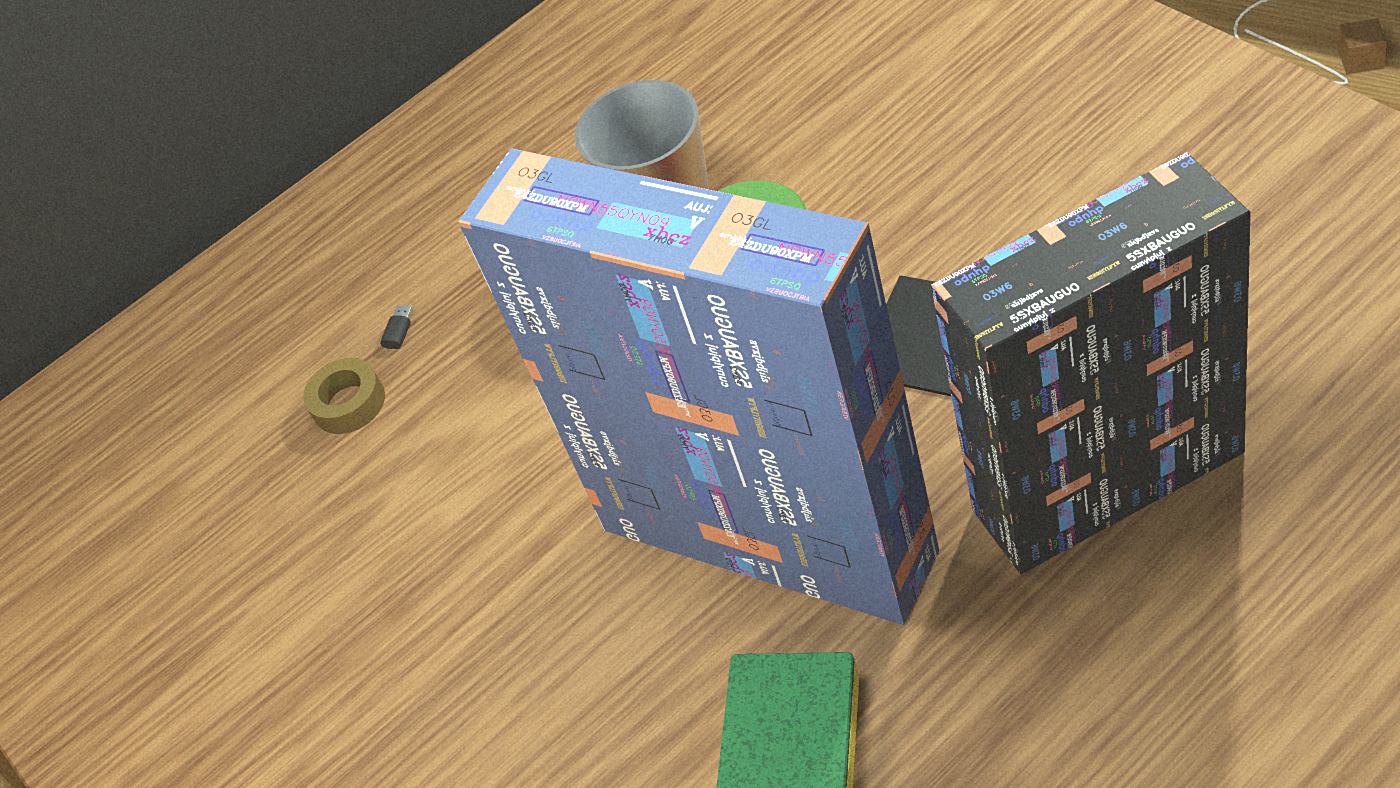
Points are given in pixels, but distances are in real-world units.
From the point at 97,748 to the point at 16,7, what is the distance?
52.5 centimetres

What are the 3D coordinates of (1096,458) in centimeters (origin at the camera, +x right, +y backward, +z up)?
(22.6, -100.3, -3.7)

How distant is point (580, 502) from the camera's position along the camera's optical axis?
3.813 feet

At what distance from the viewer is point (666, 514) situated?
1.080 metres

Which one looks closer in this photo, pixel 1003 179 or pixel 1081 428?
pixel 1081 428

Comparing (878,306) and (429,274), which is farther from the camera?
(429,274)

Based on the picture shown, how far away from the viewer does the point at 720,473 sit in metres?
1.005

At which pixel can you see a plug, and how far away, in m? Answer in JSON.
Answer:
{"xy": [397, 328], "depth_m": 1.287}

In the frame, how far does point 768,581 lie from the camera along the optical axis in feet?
3.570

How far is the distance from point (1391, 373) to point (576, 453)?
50.3cm

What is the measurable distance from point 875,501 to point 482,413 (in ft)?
1.222

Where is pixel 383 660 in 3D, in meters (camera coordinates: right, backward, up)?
(-0.201, -1.119, -0.170)

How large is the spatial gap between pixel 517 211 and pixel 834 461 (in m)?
0.212

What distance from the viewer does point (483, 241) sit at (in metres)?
0.924

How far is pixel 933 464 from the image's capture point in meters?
1.118

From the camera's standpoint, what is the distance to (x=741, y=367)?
0.903 metres

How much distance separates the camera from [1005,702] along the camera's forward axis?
1.004 m

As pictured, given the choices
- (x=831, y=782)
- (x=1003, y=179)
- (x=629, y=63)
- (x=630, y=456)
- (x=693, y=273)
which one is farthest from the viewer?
(x=629, y=63)
